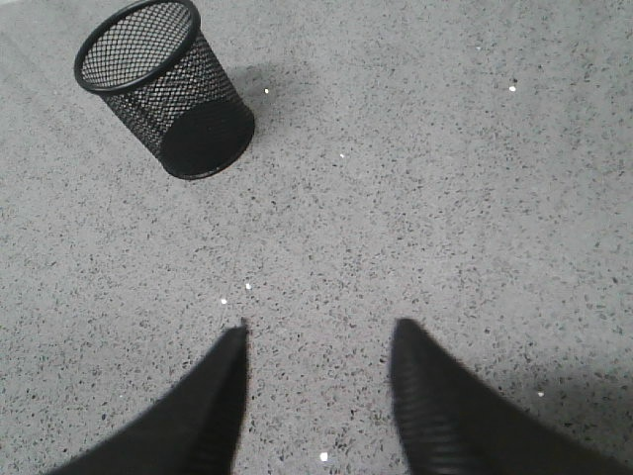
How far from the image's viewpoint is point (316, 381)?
0.855ft

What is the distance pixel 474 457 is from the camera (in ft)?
0.205

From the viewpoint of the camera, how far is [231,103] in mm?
356

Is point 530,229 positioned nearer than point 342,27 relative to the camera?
Yes

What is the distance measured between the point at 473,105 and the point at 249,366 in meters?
0.221

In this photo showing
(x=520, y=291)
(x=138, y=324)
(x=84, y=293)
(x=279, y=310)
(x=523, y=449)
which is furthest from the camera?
(x=84, y=293)

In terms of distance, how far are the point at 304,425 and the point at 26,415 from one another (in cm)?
18.3

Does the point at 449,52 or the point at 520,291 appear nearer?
the point at 520,291

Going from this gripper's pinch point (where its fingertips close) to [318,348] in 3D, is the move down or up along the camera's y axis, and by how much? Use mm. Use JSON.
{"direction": "down", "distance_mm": 36}

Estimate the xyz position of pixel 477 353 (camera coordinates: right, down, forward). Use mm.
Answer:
(79, 63, 244)

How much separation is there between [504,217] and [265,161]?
0.172m

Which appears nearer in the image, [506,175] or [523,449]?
[523,449]

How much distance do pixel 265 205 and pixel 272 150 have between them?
0.049m

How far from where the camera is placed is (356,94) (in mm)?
366

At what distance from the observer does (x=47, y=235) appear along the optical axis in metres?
0.385

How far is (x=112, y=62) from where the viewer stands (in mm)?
341

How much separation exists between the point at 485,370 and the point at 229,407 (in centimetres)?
18.1

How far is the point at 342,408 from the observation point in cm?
25.0

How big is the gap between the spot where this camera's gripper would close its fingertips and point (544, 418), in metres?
0.154

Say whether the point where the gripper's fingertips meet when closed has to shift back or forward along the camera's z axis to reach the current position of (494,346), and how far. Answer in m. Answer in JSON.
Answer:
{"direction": "forward", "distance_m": 0.126}

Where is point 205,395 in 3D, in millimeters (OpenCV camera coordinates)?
(-19, 28, 82)

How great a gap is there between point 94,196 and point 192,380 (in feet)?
1.138

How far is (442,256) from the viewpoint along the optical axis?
0.276 meters

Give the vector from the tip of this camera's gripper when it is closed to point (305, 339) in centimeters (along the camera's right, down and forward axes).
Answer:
(-0.9, 3.2, 15.8)

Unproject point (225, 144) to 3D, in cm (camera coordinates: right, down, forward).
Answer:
(-7.1, -6.1, 36.0)

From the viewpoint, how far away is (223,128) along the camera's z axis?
1.163 feet

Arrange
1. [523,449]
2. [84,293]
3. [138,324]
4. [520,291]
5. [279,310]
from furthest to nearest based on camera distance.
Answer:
[84,293]
[138,324]
[279,310]
[520,291]
[523,449]
